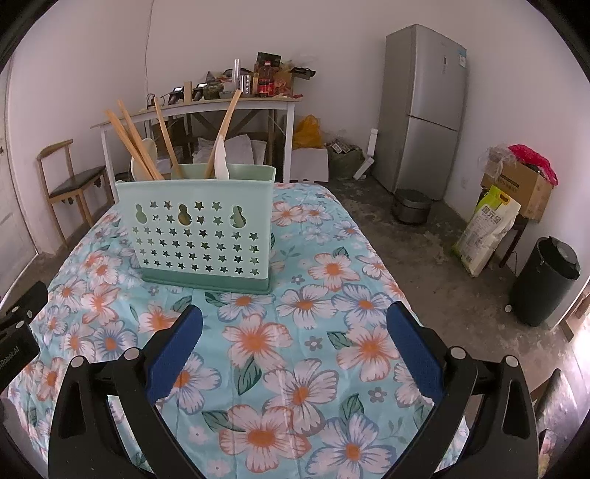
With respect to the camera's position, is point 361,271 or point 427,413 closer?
point 427,413

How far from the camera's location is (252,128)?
1.84 meters

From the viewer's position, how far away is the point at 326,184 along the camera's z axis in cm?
193.8

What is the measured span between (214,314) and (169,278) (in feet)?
0.28

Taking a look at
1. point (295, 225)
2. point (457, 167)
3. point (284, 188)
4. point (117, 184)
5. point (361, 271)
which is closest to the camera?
point (117, 184)

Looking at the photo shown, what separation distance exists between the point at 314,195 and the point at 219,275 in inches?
11.65

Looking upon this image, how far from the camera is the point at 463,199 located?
1622 mm

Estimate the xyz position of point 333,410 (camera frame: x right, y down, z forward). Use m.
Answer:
(0.036, 0.145, 0.156)

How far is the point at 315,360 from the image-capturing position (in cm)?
19.8

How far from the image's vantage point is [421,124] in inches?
57.15

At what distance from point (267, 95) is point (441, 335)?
1.60 metres

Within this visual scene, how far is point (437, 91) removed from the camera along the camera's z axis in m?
1.26

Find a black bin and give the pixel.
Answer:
(545,279)

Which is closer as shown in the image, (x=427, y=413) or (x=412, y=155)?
(x=427, y=413)

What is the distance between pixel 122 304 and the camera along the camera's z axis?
20.9 centimetres

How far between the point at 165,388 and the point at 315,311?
0.20 meters

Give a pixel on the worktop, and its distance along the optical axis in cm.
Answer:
[324, 353], 20.5 cm

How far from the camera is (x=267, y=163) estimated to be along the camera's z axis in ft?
5.38

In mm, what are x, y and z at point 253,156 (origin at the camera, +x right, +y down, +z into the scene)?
(-280, -625, 1533)

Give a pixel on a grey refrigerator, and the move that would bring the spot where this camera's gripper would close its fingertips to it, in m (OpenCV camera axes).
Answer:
[424, 106], offset (1.067, -1.145, 1.227)
